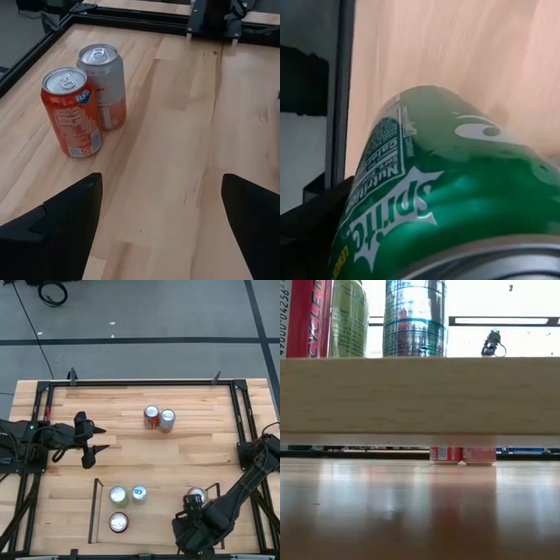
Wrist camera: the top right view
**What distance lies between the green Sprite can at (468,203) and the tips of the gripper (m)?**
0.059 m.

